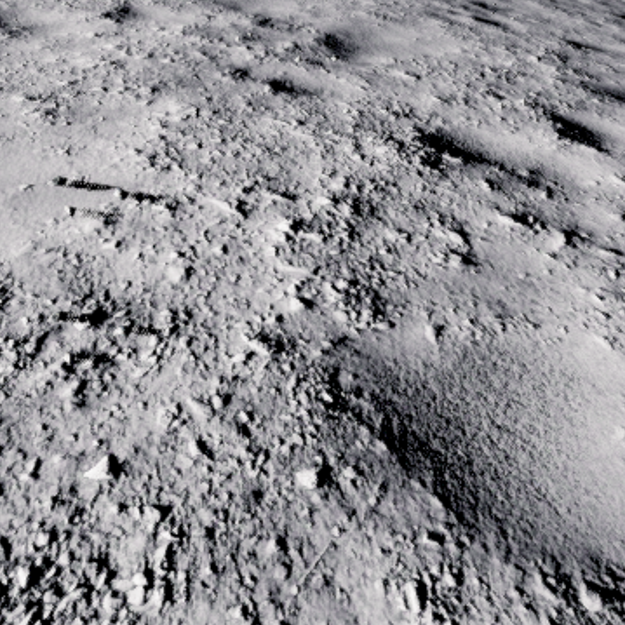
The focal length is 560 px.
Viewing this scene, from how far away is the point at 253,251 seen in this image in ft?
7.46

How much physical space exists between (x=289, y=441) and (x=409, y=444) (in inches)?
13.0

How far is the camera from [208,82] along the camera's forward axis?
391 centimetres

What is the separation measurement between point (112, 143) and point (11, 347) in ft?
5.13

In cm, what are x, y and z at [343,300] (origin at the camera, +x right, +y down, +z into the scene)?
(12, -4, 203)

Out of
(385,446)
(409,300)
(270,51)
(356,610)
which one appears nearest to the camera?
(356,610)

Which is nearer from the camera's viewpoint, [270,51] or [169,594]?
[169,594]

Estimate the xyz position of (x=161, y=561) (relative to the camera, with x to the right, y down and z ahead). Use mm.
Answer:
(-322, 547, 1278)

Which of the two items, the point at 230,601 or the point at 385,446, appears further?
the point at 385,446

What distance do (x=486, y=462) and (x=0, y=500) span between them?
119 centimetres

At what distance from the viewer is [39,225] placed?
7.87 ft

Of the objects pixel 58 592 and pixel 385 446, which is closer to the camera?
pixel 58 592

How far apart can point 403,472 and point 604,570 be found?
531mm

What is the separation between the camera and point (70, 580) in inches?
49.4

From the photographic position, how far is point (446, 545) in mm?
1282

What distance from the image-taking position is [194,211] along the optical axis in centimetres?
251

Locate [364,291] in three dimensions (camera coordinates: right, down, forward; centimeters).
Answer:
(21, -8, 208)

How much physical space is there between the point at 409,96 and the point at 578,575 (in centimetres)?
349

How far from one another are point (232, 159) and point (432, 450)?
2000mm

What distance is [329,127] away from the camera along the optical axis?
338 centimetres

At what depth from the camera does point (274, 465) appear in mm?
1471

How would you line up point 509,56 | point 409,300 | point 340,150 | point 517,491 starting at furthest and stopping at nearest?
point 509,56 → point 340,150 → point 409,300 → point 517,491

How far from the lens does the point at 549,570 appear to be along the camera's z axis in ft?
4.02
